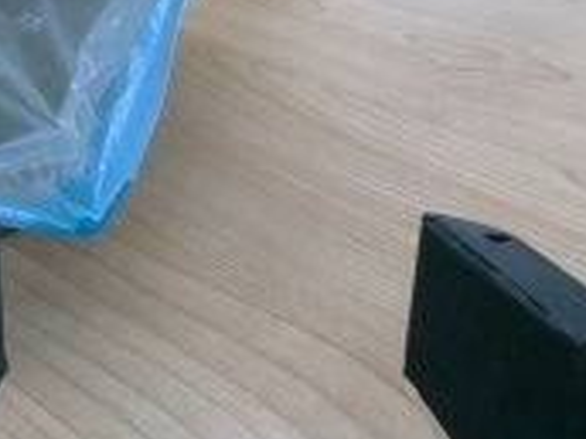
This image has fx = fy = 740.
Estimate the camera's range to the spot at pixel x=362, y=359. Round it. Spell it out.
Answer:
Nineteen centimetres.
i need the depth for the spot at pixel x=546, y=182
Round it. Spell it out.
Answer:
Twenty-four centimetres.
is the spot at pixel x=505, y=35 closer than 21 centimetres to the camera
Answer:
No.
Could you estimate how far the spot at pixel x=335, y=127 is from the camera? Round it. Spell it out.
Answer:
Twenty-six centimetres.
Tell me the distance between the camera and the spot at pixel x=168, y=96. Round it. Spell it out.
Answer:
Twenty-eight centimetres.
